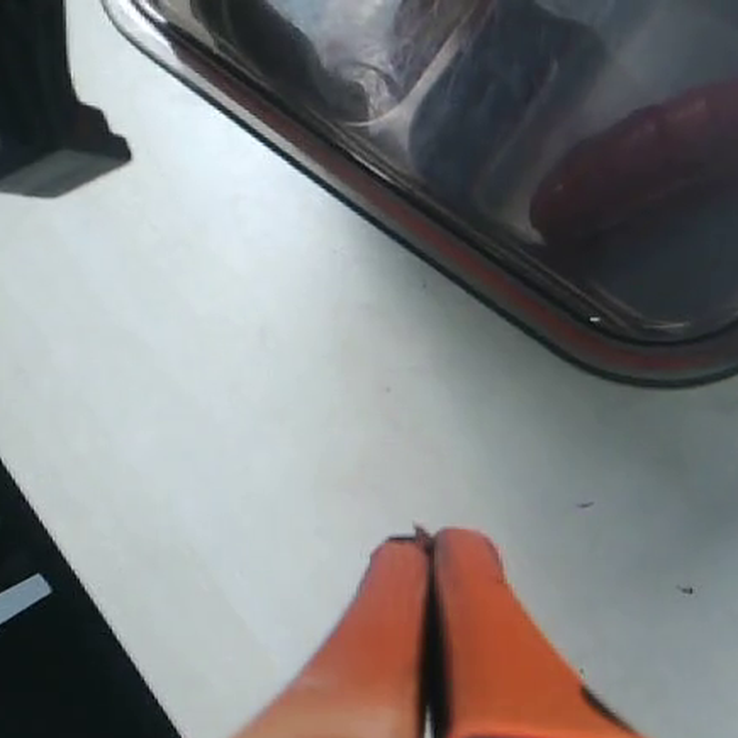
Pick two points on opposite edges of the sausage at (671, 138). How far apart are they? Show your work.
Actual size ≈ 3.3 cm
Endpoints: (660, 104), (693, 200)
Size in pixels = √((693 - 660)² + (200 - 104)²) = 102 px
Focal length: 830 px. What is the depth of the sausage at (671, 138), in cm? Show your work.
Depth = focal length × actual size / size in pixels = 830 × 3.3 / 102 = 26.9 cm
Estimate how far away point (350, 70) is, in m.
0.296
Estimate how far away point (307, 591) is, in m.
0.295
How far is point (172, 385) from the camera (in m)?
0.320
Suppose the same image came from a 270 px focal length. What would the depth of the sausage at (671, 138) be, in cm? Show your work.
Depth = focal length × actual size / size in pixels = 270 × 3.3 / 102 = 8.7 cm
